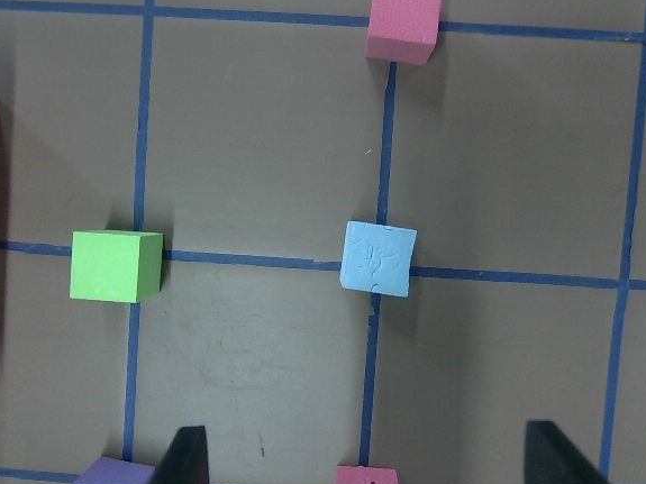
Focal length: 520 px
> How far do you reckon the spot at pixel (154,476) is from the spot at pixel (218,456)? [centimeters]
Approximately 44.3 centimeters
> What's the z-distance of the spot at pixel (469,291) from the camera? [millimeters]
Approximately 513 millimeters
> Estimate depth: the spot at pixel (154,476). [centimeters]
Approximately 11.9 centimeters
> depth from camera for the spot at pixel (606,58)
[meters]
Approximately 0.500 meters
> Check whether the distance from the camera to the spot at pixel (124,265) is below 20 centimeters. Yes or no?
No
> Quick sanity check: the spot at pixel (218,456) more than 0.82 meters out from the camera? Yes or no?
No
